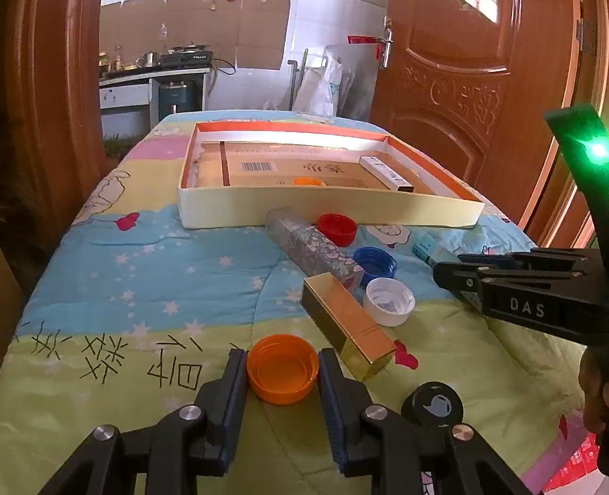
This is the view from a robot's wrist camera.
ok so the point at column 265, row 481 and the point at column 375, row 110, which one is further away from the camera in this shot point at column 375, row 110
How far is the point at column 207, row 129 from the point at column 51, row 189? In metres, please. Just the number. 0.234
Do you think the point at column 366, row 198 or the point at column 154, row 286 is closer to the camera? point at column 154, row 286
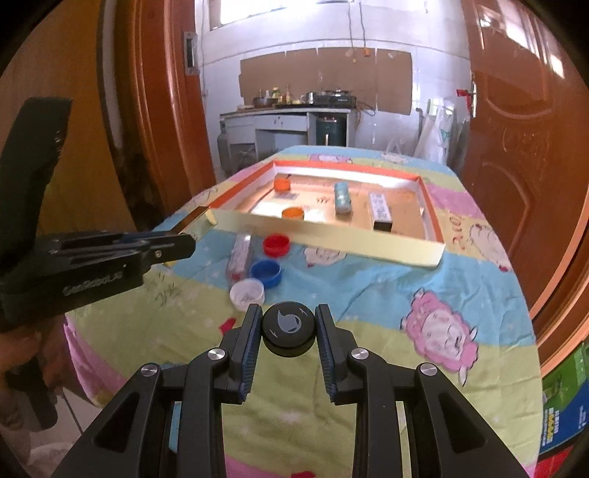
ok so the point at column 419, row 327 and the point at column 376, row 236, which one is further away from the camera in this shot point at column 376, row 236
How far is the point at column 419, row 327 from the point at column 219, row 302? In metres, please. Just the number. 0.180
Do you think the point at column 228, row 234 or the point at column 219, row 302 is closer to the camera? point at column 219, row 302
